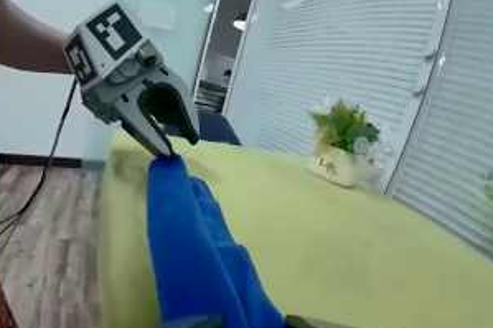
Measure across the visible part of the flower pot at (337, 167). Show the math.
Real span ≈ 10.1 cm
Edge pixels: (315, 157), (356, 174)
Span in pixels = √((356 − 315)² + (174 − 157)²) = 44 px
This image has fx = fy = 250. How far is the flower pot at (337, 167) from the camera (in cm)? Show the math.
Depth = focal length × real span / span in pixels = 250 × 10.1 / 44 = 57.4 cm
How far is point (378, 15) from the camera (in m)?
0.61
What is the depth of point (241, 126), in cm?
129.8
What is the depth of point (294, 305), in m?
0.17
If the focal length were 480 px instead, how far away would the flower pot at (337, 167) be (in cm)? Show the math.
Depth = focal length × real span / span in pixels = 480 × 10.1 / 44 = 110.2 cm
